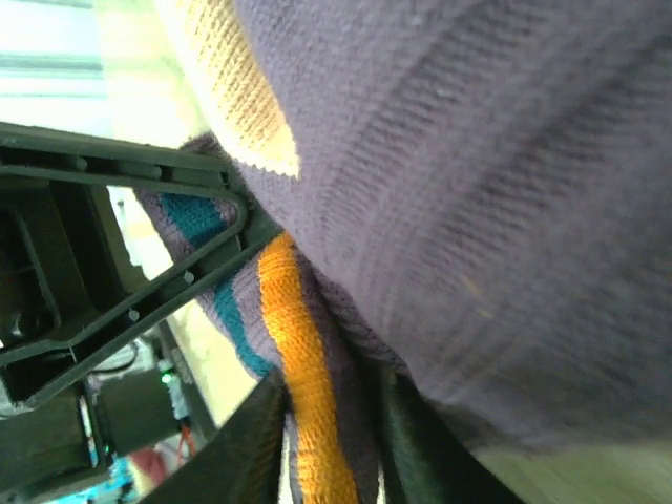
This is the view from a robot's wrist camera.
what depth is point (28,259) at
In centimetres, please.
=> 9 centimetres
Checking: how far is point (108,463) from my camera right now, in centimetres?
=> 33 centimetres
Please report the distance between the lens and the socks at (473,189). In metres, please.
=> 0.05 metres
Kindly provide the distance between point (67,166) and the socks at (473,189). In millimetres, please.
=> 87 millimetres
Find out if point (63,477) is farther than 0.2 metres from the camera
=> yes
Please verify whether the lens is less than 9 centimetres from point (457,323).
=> yes
